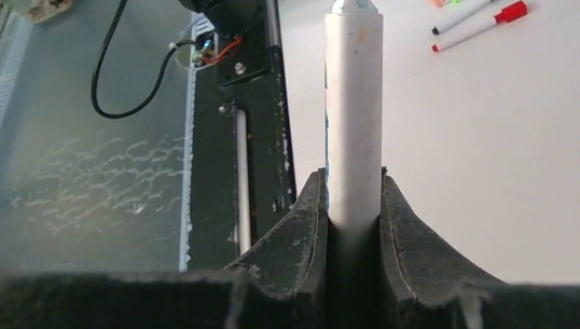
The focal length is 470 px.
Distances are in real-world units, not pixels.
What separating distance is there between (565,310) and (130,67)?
0.72 m

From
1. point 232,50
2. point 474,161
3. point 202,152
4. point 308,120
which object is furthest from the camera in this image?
point 232,50

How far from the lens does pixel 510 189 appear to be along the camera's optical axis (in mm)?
377

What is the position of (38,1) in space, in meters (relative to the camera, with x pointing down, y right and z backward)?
(-0.283, -0.431, -0.854)

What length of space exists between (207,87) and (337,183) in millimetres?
523

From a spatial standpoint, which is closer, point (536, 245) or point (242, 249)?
point (536, 245)

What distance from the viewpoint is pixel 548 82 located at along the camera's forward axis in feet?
1.31

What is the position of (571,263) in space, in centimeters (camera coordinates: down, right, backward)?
(7.7, 21.5, -33.2)

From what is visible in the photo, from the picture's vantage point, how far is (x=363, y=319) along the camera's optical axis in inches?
3.99

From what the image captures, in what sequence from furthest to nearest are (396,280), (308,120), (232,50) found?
(232,50), (308,120), (396,280)

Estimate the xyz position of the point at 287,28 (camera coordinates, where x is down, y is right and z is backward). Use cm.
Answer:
(-17.4, -0.3, -59.2)

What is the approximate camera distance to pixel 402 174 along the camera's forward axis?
0.43 m

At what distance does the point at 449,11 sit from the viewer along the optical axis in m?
0.49

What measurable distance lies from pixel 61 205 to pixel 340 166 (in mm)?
597

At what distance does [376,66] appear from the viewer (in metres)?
0.09

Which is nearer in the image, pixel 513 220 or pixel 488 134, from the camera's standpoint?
pixel 513 220

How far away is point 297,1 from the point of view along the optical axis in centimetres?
60.7

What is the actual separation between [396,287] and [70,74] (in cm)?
77.9

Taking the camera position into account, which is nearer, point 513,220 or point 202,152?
point 513,220

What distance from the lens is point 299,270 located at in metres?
0.08

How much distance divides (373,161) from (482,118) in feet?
1.19

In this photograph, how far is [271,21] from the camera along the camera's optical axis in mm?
609
